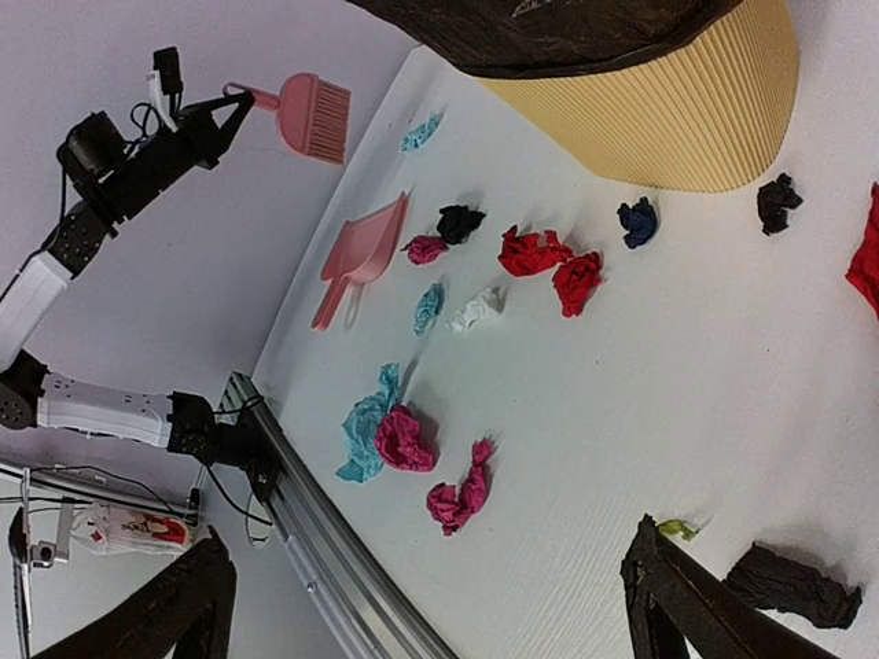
A vertical line sweeps across the photo from right to left. Which does it reach last, the flat black scrap at 790,584 or the pink scraps at 460,494?

the pink scraps

Horizontally in the camera view, the space between the flat black scrap at 790,584 and the pink scraps at 460,494 lies on which side of the pink scraps at 460,494, right or left?

right

If you set aside whichever of the flat black scrap at 790,584 and the pink scraps at 460,494 is farther from the camera, is the pink scraps at 460,494 what remains?

no

Does reaching the pink scraps at 460,494 with the camera take a longer move than reaching the flat black scrap at 790,584?

yes

